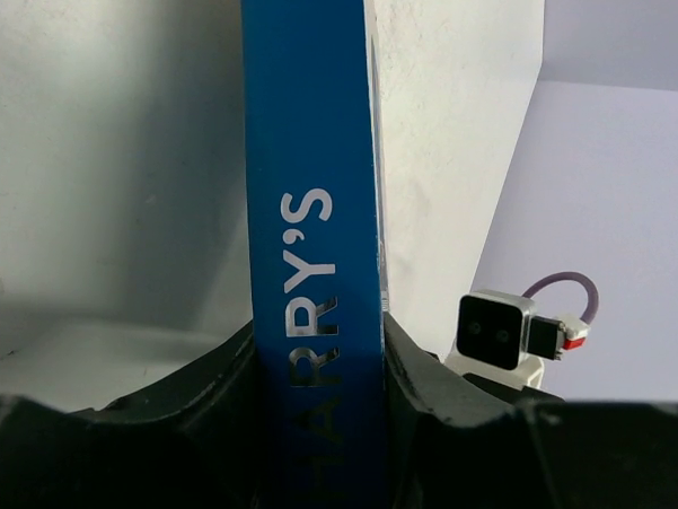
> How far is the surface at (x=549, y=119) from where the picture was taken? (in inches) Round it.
The surface at (x=549, y=119) appears at a camera distance of 36in.
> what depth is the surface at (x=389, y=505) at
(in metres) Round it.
The surface at (x=389, y=505) is at a depth of 0.03m.
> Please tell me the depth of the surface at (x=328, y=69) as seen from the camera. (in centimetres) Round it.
The estimated depth of the surface at (x=328, y=69) from the camera is 10cm.
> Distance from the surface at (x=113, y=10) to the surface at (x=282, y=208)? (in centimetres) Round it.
Taking depth into account, the surface at (x=282, y=208) and the surface at (x=113, y=10) are 9cm apart.
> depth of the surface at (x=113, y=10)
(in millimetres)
The distance between the lens and the surface at (x=113, y=10) is 136mm.
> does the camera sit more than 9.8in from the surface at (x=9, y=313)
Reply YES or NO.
NO
